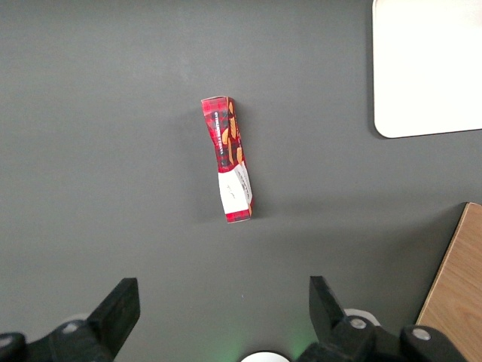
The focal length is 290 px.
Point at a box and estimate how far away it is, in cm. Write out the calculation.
Pixel: (218, 108)
Opposite edges: (216, 96), (241, 220)
Apparent size = √((241 - 216)² + (220 - 96)²) = 126 px
Physical size ≈ 21.7 cm
Depth = focal length · physical size / apparent size = 290 · 21.7 / 126 = 49.9 cm
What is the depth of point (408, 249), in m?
0.61
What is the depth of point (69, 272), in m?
0.66
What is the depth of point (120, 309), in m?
0.13
